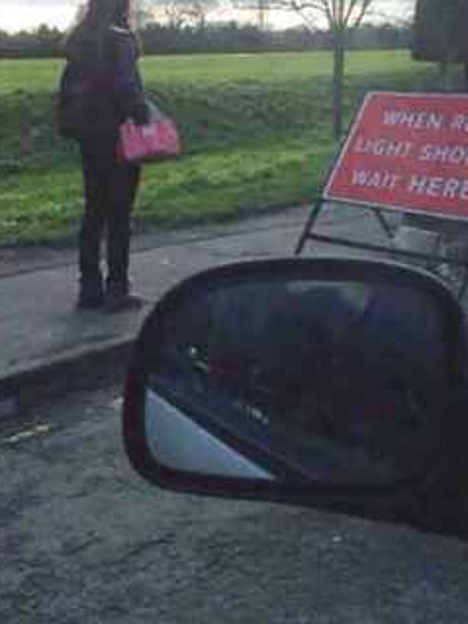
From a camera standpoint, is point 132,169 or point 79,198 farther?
point 79,198

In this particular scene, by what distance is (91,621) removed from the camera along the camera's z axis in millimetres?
4183

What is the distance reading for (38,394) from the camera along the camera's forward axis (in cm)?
677

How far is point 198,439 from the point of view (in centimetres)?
186

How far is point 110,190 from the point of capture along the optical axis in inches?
311

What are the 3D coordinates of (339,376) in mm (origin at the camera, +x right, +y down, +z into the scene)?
(122, 75, 1674)

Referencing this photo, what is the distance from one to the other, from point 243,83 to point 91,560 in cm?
2345

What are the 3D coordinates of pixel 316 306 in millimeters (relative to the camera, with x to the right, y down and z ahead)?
(97, -7, 1707)

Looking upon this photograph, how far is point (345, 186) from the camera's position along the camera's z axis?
8777 mm

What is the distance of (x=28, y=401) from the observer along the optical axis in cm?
667

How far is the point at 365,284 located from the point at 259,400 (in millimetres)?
222

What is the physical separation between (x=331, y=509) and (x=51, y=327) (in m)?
6.11

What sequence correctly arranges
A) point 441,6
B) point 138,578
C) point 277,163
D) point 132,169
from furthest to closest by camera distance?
point 277,163, point 441,6, point 132,169, point 138,578

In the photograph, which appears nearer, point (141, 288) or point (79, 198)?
point (141, 288)

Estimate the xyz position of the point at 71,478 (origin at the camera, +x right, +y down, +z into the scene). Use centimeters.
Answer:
(-62, 63, 552)

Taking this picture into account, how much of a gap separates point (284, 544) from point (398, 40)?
21.2 metres

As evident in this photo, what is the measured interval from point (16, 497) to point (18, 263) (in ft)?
15.1

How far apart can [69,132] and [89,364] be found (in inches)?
56.8

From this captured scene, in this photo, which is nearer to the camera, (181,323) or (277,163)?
(181,323)

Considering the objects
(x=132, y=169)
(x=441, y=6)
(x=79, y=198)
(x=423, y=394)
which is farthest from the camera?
(x=79, y=198)

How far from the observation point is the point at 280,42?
41.7 m

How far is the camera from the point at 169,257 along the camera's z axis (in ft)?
32.5

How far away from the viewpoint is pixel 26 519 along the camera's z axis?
5.08 metres
